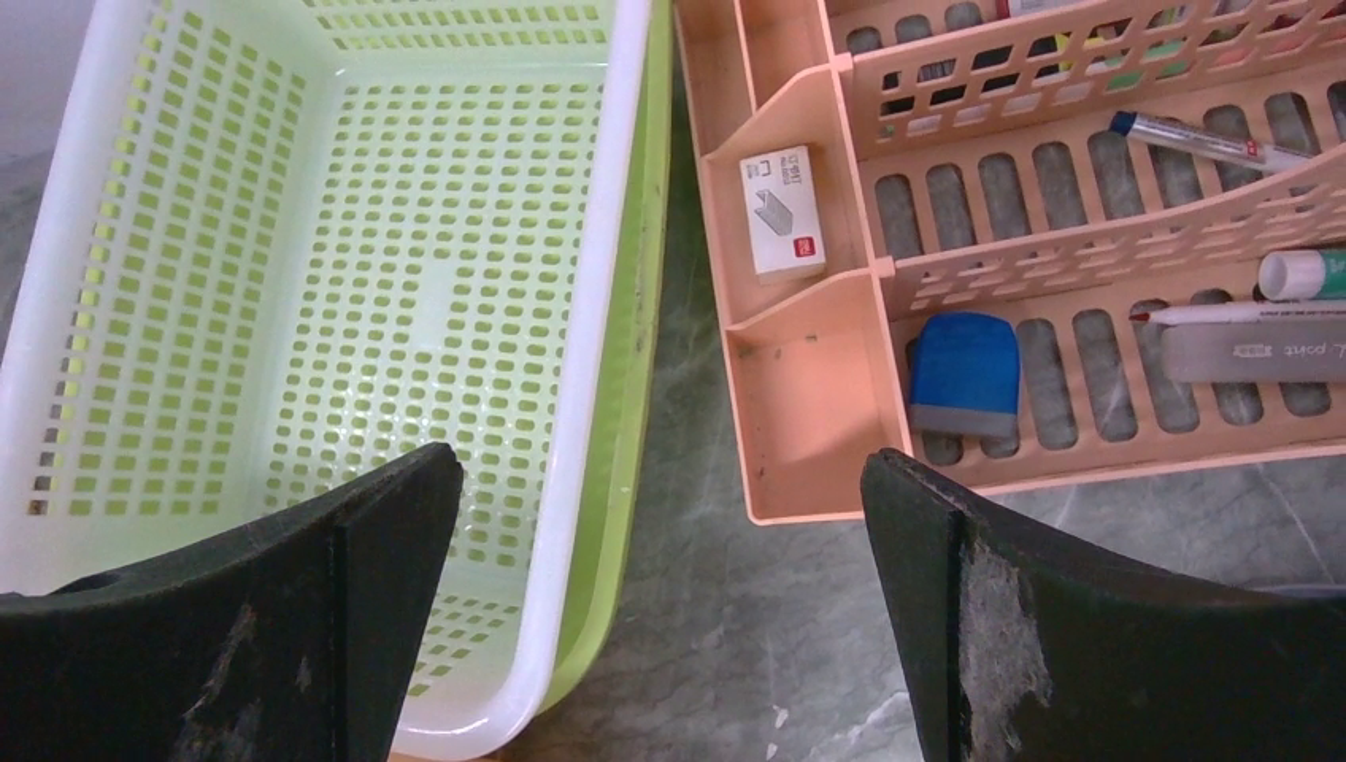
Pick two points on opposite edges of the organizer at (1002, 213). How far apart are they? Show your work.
Actual size ~ 23.1 cm
Opposite edges: (711, 261), (1257, 261)
Size in the image = 1257 - 711 = 546 px
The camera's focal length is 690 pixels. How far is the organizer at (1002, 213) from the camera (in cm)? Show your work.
Depth = focal length * actual size / size in the image = 690 * 23.1 / 546 = 29.2 cm
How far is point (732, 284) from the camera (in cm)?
30.5
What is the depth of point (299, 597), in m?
0.089
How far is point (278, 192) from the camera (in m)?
0.380
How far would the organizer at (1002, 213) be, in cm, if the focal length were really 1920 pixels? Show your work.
Depth = focal length * actual size / size in the image = 1920 * 23.1 / 546 = 81.2 cm
